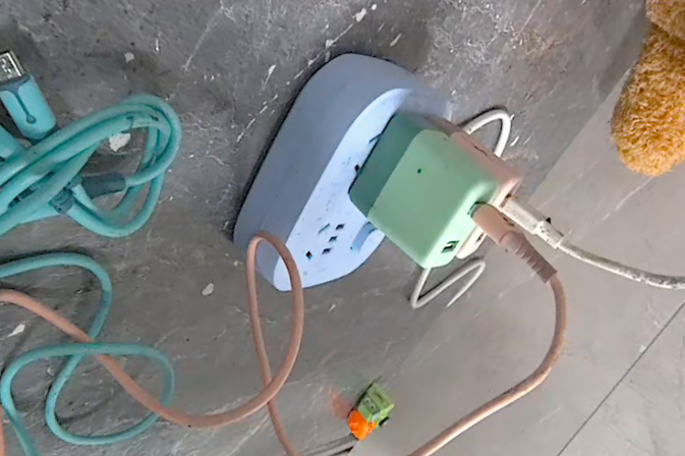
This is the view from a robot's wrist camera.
the green adapter at pixel <429, 174> breadth	4.9 cm
